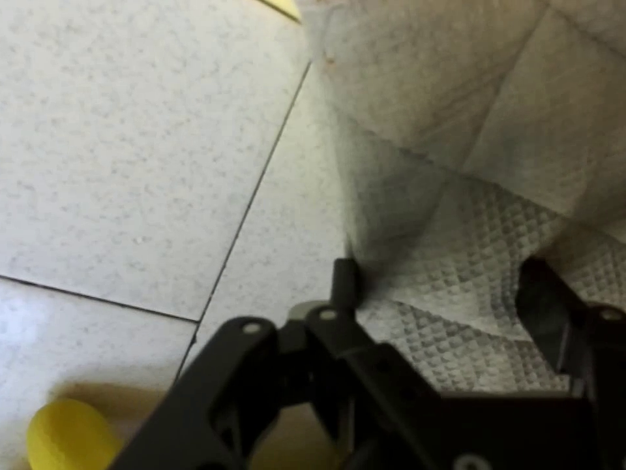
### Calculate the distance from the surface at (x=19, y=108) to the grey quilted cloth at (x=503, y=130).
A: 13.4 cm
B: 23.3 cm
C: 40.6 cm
A: 13.4 cm

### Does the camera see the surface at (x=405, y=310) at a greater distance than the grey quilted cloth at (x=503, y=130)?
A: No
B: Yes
B: Yes

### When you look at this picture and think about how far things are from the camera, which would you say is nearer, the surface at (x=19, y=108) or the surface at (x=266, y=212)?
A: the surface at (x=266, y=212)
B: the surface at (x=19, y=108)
B: the surface at (x=19, y=108)

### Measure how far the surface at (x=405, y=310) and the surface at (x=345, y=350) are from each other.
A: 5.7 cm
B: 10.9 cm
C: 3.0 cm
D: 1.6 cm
A: 5.7 cm

